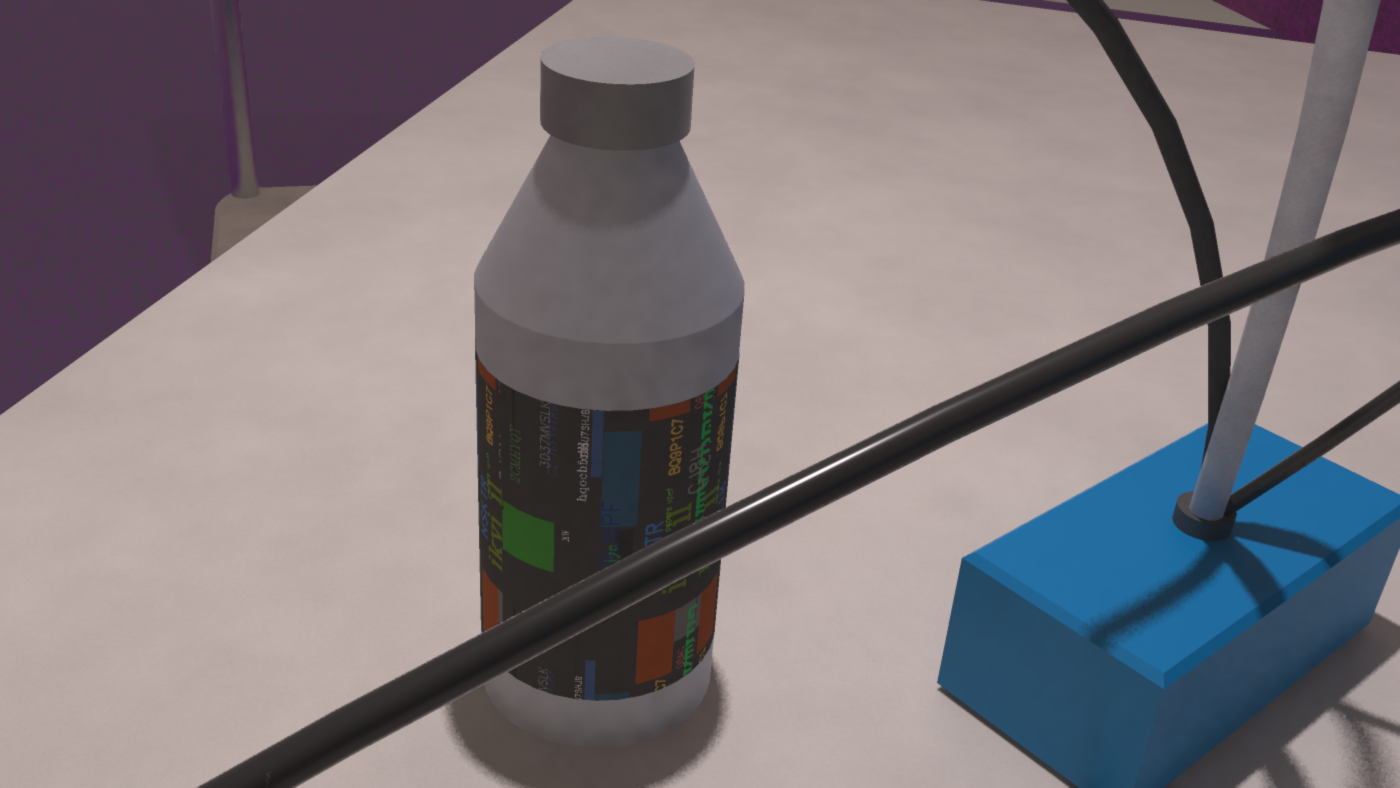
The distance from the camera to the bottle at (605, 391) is 28 cm.
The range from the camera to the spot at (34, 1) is 354 cm.
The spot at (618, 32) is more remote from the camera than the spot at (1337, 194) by 15 cm.
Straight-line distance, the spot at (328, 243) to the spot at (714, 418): 30 cm.
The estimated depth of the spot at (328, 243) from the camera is 55 cm.
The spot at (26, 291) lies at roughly 221 cm from the camera.
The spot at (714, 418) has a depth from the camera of 29 cm.
